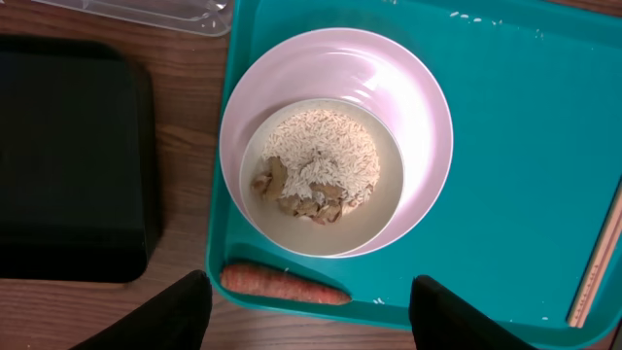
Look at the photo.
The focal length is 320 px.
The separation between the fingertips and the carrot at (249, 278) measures 7.9 inches.
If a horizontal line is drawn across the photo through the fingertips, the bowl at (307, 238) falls above it.
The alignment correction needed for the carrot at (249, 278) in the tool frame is 2.2 inches left and 5.2 inches down.
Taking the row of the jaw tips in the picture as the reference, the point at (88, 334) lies below it.
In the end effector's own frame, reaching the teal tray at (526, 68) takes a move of 7.0 inches right, 1.5 inches up and 8.0 inches forward.
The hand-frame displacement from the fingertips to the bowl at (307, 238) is 0.1 inches left, 3.5 inches down and 5.5 inches forward.
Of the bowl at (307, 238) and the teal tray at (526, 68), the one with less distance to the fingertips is the bowl.
